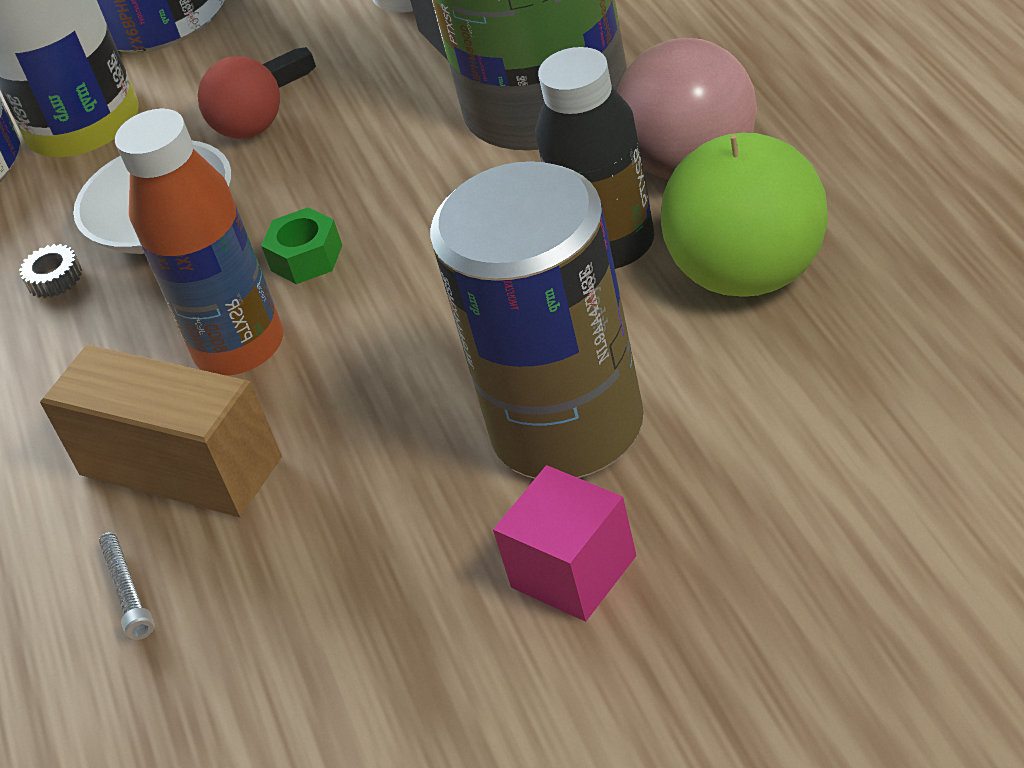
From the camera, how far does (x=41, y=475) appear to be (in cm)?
81.5

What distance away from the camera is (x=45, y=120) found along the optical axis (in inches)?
38.13

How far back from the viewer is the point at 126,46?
103.5 cm

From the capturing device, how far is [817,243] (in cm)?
78.0

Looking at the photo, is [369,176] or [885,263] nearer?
[885,263]

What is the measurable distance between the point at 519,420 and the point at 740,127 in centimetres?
19.9

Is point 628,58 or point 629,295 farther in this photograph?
point 628,58

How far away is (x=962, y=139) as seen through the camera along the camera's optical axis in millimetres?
854

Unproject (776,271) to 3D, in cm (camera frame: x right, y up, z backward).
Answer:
(11.2, 4.8, -77.3)

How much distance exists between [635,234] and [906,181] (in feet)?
0.423

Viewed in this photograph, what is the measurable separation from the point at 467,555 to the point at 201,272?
17.6 cm

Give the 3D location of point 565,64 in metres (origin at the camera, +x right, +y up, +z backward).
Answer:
(0.023, 0.138, -0.787)

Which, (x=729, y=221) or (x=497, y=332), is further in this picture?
(x=729, y=221)

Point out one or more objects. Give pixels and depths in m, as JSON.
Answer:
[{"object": "block", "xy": [163, 429], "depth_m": 0.748}, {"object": "nut", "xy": [302, 245], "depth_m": 0.866}]

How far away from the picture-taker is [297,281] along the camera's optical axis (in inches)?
34.35

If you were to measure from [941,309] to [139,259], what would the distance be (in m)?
0.394

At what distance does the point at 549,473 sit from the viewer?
27.88 inches

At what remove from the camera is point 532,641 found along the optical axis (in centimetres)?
69.9
